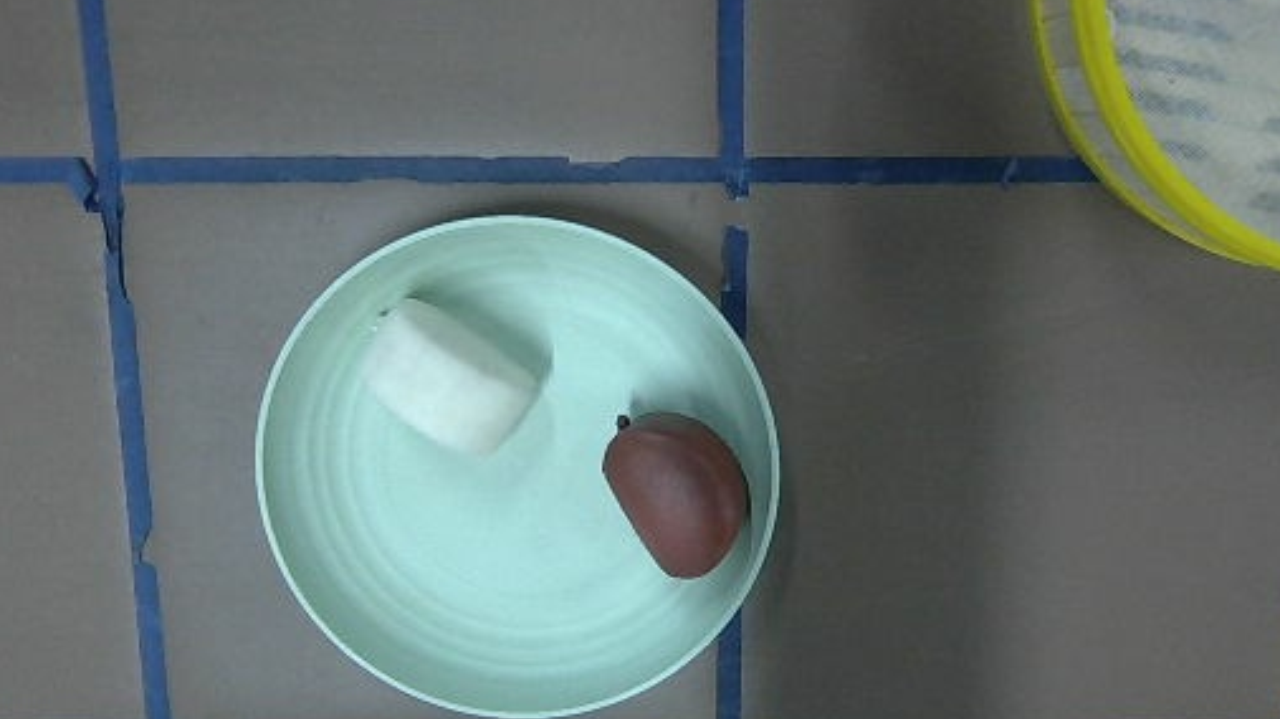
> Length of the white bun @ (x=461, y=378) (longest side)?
~2.5 in
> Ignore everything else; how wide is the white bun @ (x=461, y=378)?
~1.7 in
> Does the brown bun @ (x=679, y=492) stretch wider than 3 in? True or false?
False
